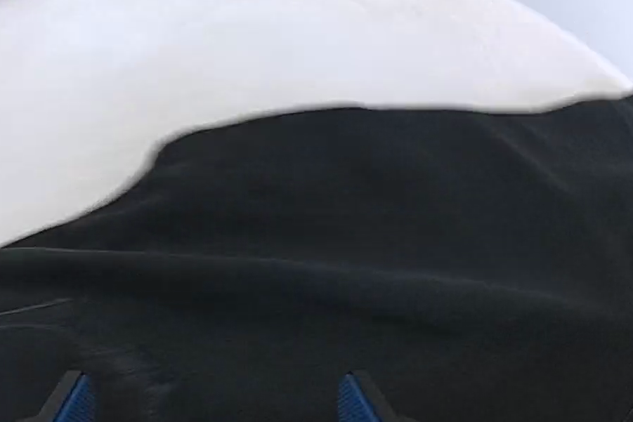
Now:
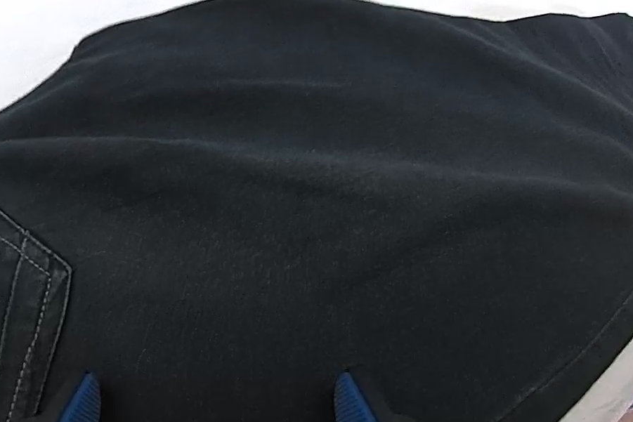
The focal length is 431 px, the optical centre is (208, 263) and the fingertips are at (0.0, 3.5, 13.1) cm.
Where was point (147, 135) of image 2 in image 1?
[237, 254]
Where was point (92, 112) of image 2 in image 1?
[179, 227]
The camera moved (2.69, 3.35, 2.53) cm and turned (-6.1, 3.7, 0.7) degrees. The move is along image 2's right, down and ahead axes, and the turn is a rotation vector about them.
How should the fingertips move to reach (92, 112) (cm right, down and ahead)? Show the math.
Same point in image 1: (179, 227)
Lens distortion: too large to triangulate
Estimated depth ≈ 16.0 cm
Right of the camera ≈ -4.6 cm
Down from the camera ≈ -6.0 cm
From the fingertips = (right, down, depth) − fingertips = (-4.6, -6.0, 16.0) − (0.0, 3.5, 13.1) = (-4.6, -9.5, 2.9) cm
Between the fingers? no
